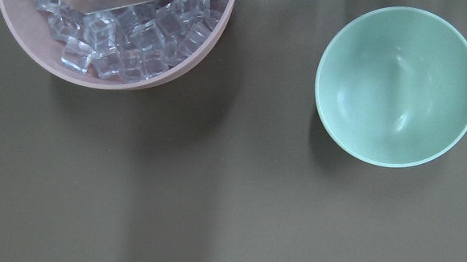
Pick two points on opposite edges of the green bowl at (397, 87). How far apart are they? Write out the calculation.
True size ~ 13.7 cm
Opposite edges: (397, 6), (397, 167)
Size in the image = 167 - 6 = 161 px
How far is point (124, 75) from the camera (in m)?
0.334
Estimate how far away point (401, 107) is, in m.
0.364
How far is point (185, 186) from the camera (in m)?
0.385
